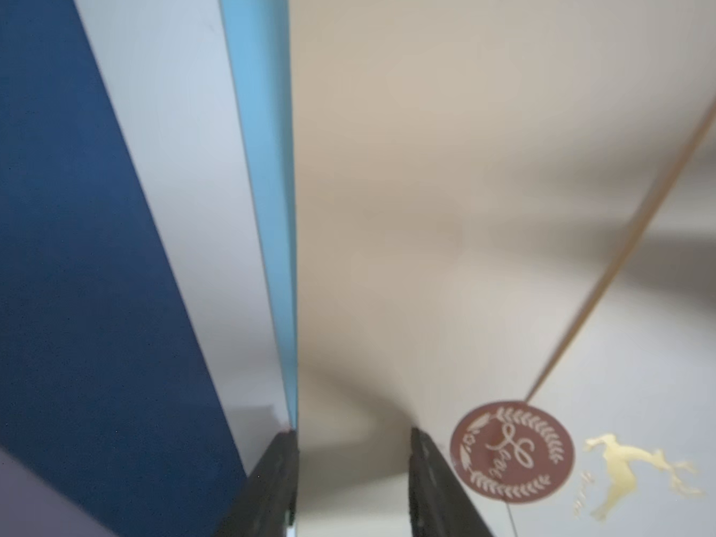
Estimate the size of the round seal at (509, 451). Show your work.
Actual span ≈ 3.6 cm
Endpoints: (456, 428), (568, 477)
Span in the image = √((568 - 456)² + (477 - 428)²) = 122 px
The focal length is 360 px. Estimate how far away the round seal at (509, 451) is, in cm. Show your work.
Distance from the camera = focal length × actual span / span in the image = 360 × 3.6 / 122 = 10.6 cm
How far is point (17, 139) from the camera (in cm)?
6.4
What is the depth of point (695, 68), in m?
0.07
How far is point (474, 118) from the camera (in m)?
0.07
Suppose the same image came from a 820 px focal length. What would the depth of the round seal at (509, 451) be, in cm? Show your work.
Distance from the camera = focal length × actual span / span in the image = 820 × 3.6 / 122 = 24.2 cm
